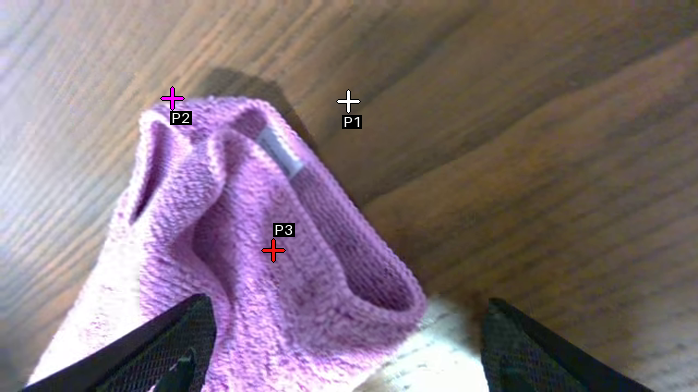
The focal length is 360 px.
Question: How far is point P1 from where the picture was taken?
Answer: Approximately 4.4 in.

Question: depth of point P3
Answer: 4.2 in, roughly.

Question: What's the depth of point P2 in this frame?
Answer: Its depth is about 5.8 in.

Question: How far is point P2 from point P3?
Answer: The distance is about 3.4 in.

